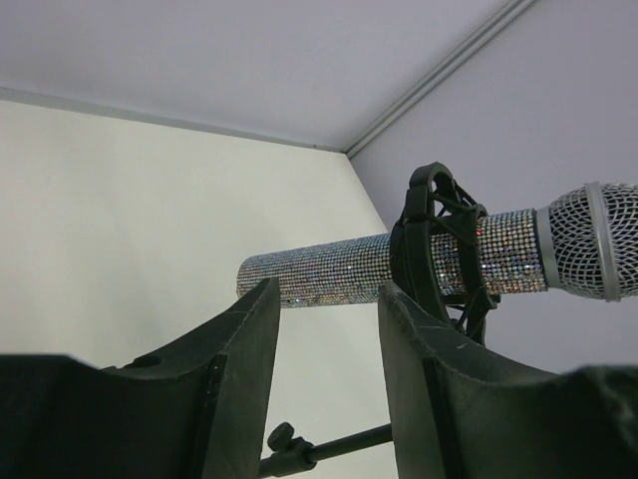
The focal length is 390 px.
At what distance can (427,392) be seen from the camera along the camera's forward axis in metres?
0.075

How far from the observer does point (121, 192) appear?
1.557ft

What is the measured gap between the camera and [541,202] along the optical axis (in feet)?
2.563

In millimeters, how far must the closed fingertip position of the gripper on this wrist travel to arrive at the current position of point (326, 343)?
461

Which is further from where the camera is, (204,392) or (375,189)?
(375,189)

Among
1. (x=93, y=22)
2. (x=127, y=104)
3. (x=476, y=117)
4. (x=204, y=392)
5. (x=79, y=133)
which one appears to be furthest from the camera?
(x=476, y=117)

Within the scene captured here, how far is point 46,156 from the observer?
16.93 inches

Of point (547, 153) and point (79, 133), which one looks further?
point (547, 153)

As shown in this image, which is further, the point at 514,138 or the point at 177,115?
the point at 514,138

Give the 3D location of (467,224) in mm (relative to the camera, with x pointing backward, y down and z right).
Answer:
(-178, -7, 65)

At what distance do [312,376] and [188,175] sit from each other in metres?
0.338

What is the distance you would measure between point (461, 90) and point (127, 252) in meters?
0.757

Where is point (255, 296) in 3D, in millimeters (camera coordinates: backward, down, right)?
(-122, 18, -21)

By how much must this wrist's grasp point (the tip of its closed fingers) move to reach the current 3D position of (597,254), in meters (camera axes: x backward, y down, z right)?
(0.000, -0.013, 0.105)

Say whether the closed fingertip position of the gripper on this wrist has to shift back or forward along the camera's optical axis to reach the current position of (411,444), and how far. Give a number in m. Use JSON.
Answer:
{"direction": "back", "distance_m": 0.060}

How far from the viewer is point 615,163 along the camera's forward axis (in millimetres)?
701

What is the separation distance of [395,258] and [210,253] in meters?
0.390

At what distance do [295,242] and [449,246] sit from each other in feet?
1.611

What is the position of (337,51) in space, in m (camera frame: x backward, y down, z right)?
(-0.676, -0.329, 0.023)

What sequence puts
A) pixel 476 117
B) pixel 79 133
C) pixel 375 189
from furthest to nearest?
pixel 375 189 > pixel 476 117 > pixel 79 133

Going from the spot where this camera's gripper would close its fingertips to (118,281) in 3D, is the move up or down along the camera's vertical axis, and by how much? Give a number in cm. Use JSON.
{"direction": "down", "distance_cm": 2.6}

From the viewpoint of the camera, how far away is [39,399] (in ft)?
0.109

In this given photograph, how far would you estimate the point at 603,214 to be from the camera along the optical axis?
151 millimetres

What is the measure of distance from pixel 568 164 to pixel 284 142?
1.867 feet

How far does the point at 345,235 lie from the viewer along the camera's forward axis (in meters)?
0.785

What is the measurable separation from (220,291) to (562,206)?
1.377 ft

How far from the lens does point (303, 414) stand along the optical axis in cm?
49.5
